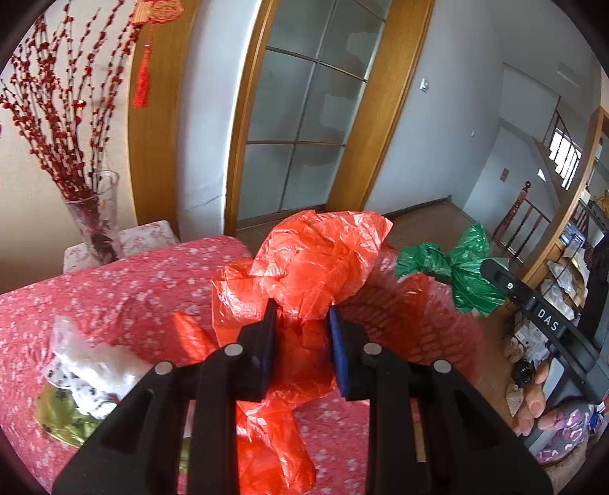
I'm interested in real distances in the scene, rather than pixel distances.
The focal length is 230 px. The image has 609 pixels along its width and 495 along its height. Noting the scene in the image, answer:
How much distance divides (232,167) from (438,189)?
2712 mm

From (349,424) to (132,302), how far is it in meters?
0.263

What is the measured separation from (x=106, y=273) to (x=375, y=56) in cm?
169.7

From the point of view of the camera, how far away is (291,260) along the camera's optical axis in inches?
4.75

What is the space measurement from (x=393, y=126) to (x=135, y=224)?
4.719ft

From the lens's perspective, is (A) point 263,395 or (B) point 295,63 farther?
(B) point 295,63

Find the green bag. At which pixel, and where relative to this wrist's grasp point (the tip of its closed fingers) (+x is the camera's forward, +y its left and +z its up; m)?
(453,267), offset (0.068, -0.151, 0.017)

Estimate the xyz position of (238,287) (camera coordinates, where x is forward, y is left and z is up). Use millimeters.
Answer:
(123, 35, -21)

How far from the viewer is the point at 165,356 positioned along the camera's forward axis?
0.180m

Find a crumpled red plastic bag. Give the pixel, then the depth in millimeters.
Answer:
(320, 259), 118 millimeters

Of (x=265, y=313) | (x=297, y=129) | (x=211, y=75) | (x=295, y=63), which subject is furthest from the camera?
(x=297, y=129)

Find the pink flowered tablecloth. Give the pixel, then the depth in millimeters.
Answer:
(114, 297), 205 millimeters

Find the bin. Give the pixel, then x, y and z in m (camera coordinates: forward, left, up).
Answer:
(419, 320), at (0.390, -0.221, -0.135)

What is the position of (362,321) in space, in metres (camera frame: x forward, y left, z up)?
(0.469, -0.127, -0.154)

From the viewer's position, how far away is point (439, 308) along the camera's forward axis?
0.360 meters

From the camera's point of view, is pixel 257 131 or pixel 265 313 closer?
pixel 265 313

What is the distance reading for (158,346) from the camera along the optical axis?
18.5cm

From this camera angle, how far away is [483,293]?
0.544 ft

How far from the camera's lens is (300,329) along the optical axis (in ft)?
0.330

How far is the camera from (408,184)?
6.281ft

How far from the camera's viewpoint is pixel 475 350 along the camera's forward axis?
251 mm
